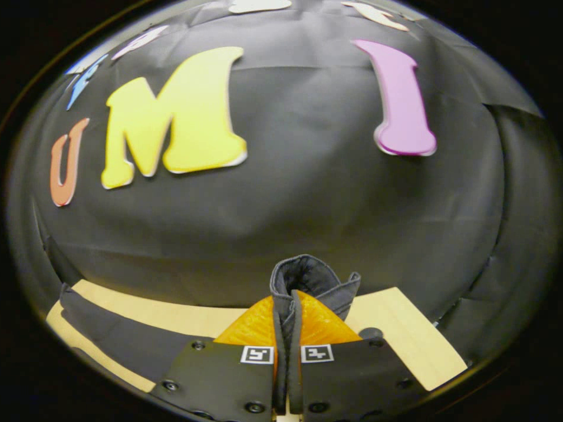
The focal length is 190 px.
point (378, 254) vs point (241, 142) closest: Point (241, 142)
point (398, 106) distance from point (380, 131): 8 centimeters
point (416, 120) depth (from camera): 26 centimeters
